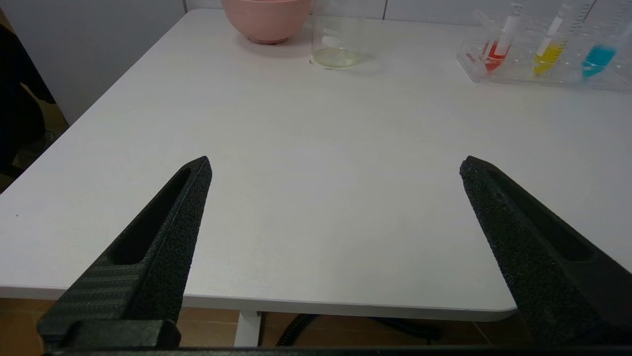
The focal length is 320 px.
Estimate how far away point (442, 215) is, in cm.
27.6
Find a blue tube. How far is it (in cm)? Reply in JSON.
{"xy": [600, 52], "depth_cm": 44.9}
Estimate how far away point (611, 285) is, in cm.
6.7
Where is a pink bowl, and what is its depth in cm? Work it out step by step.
Position in the image: (266, 19)
Edge pixels: (230, 22), (306, 22)
Span in the image = 306 - 230 = 76 px
Physical span ≈ 11.9 cm
Depth = focal length * physical span / span in the image = 320 * 11.9 / 76 = 50.1 cm
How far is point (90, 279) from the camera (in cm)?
7.0
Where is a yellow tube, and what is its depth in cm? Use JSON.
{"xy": [550, 47], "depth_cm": 45.0}
